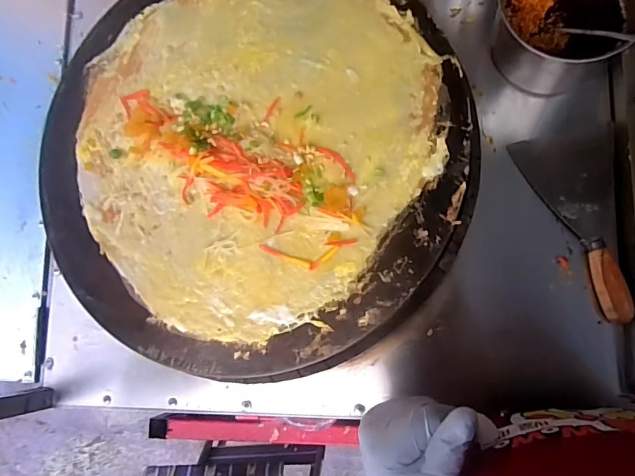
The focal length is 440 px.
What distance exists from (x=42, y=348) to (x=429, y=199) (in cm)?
52.6

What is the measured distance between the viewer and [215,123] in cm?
45.0

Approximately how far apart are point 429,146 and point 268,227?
0.17 metres

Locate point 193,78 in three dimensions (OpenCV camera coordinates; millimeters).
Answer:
(-123, -159, 469)

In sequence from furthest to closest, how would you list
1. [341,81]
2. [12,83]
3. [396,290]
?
[12,83] → [341,81] → [396,290]

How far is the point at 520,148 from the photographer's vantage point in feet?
1.58

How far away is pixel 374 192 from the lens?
404 millimetres

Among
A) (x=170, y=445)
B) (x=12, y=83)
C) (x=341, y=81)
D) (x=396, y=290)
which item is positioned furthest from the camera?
(x=170, y=445)

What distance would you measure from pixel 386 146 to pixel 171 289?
24.8 cm

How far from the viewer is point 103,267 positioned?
0.46 m

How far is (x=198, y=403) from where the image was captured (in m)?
0.54

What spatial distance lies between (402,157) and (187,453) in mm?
1396

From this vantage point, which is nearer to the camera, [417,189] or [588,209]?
[417,189]

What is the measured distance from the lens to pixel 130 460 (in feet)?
4.94

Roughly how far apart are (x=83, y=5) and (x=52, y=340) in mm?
457

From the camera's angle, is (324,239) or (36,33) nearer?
(324,239)

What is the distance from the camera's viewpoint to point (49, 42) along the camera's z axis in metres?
0.66

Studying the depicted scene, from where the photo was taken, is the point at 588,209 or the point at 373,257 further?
the point at 588,209

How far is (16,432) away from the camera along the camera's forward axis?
1608 millimetres

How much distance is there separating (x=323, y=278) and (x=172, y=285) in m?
0.15

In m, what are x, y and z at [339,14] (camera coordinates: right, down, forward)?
(0.023, -0.214, 0.442)

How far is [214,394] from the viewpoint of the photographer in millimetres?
531

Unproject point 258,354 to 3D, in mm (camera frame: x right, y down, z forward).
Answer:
(-53, 109, 412)
